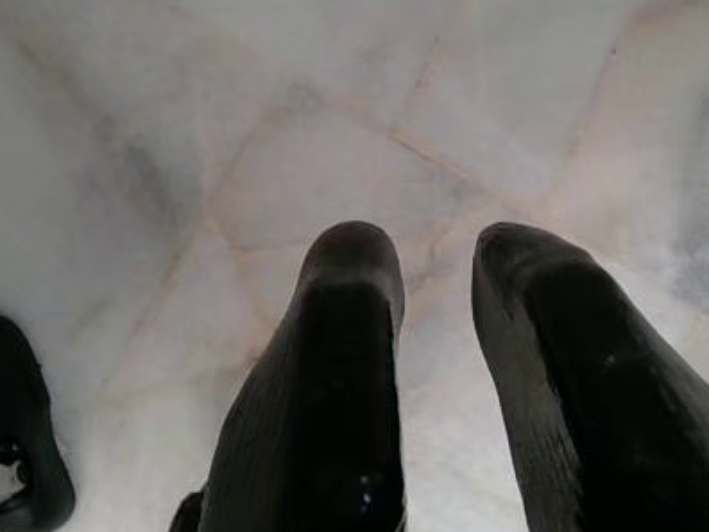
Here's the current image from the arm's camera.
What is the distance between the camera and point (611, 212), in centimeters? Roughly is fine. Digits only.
65
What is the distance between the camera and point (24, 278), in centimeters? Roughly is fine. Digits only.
66
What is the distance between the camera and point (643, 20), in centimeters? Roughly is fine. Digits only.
65
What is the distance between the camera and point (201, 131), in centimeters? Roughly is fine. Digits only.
66
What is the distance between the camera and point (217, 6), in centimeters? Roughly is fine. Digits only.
65
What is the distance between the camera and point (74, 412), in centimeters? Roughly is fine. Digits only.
66
